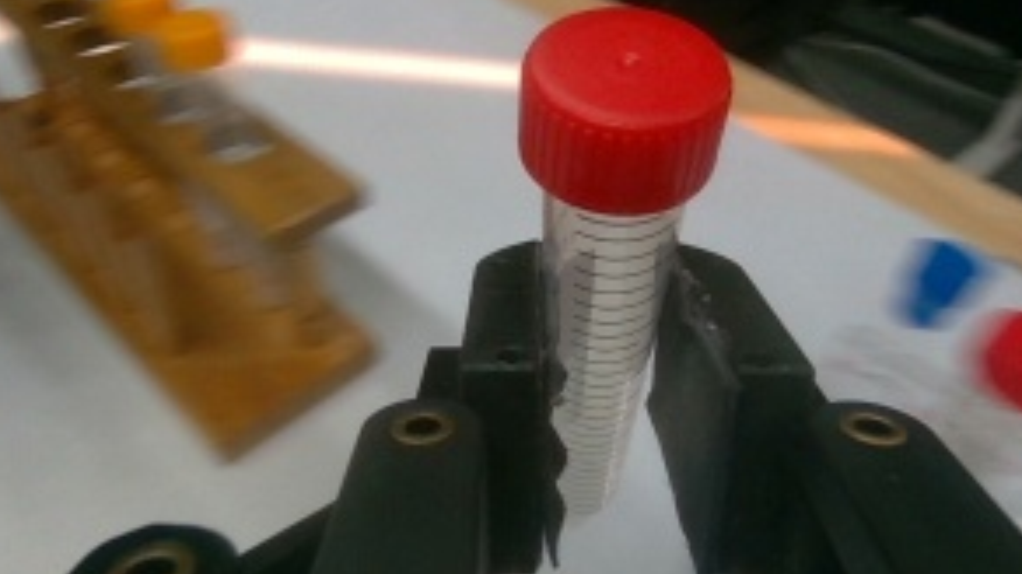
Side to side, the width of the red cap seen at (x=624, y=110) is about 1.6 cm.
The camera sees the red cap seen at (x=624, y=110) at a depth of 5.8 cm.
